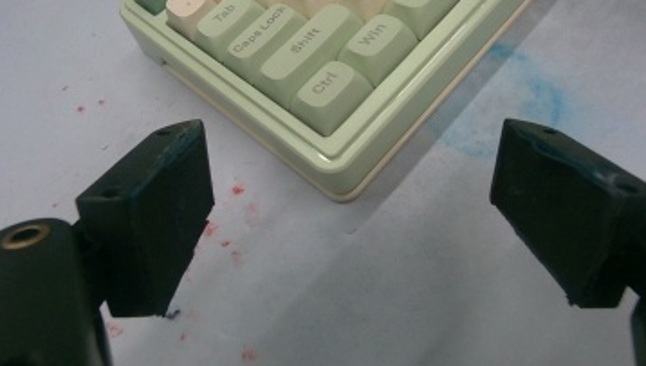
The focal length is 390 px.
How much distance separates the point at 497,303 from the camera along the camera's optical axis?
10.8 cm

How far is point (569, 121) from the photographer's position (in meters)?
0.12

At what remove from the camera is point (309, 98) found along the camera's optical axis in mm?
121

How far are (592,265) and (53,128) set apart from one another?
0.23 m

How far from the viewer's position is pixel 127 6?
173 mm

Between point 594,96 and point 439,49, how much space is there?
5.4 cm

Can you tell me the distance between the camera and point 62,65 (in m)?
0.22

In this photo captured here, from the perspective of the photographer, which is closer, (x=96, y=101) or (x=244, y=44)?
(x=244, y=44)

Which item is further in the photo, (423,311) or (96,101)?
(96,101)

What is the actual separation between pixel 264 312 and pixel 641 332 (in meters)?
0.10

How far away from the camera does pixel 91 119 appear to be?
192mm

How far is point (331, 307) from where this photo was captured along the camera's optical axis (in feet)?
0.40

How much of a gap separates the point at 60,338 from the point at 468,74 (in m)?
0.14

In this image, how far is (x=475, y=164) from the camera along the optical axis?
12.7cm

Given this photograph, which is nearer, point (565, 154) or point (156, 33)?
point (565, 154)

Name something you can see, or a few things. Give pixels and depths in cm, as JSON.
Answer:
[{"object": "Ctrl key", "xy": [329, 89], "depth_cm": 12.1}]

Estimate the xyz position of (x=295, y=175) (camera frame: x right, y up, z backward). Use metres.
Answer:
(-0.010, 0.003, -0.145)

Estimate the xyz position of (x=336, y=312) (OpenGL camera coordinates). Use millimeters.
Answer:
(4, -39, -120)
